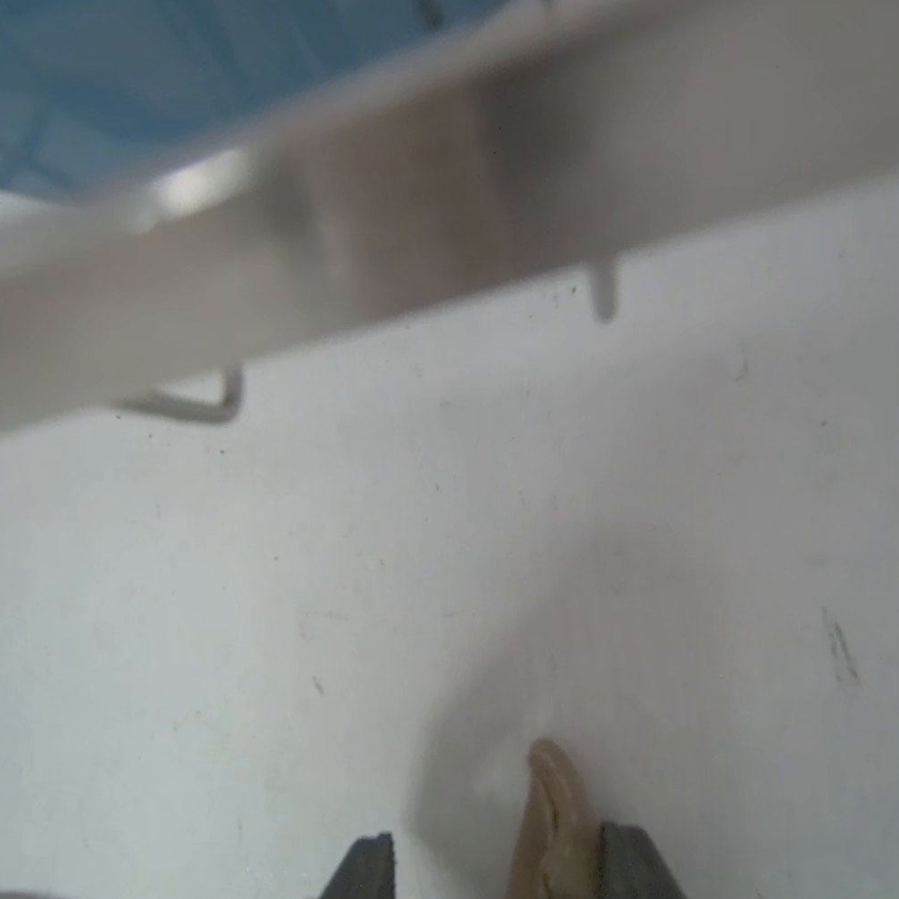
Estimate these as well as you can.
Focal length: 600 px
gripper tip distance to the dishcloth located at (550, 817): 19 millimetres
